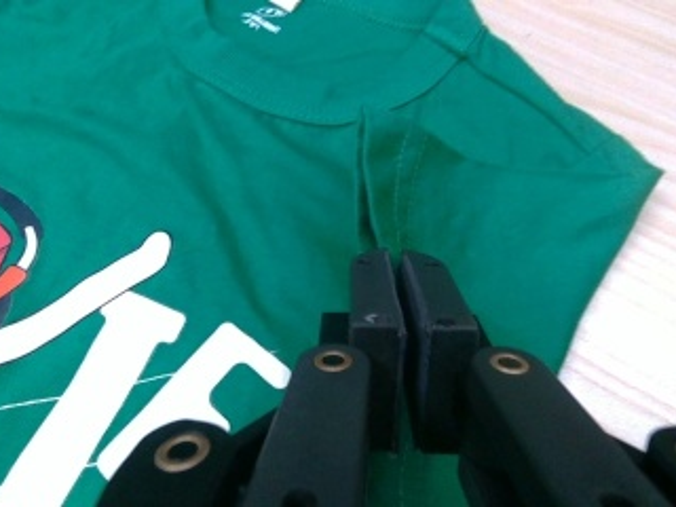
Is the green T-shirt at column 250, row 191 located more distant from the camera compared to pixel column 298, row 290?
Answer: Yes.
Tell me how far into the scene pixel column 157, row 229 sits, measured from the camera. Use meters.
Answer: ~0.140 m.
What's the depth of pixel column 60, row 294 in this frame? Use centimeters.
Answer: ~13.5 cm.
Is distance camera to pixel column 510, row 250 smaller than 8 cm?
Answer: No.
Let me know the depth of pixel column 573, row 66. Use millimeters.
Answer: ~183 mm.
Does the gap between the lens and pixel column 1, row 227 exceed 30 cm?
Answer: No.
